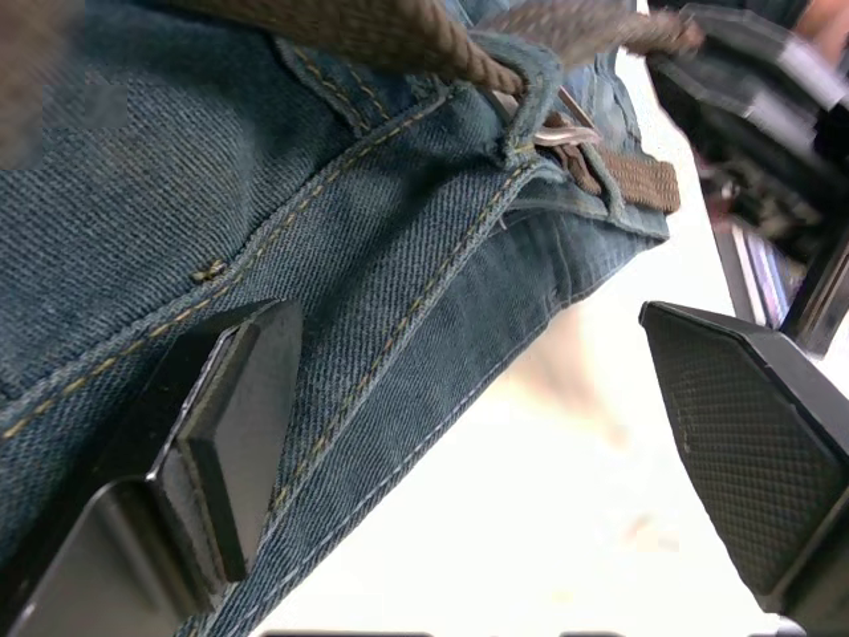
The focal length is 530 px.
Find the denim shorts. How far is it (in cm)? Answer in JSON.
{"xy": [366, 195], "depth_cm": 10.3}
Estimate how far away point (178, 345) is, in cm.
6.7
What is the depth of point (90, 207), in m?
0.074
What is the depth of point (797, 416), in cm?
6.1
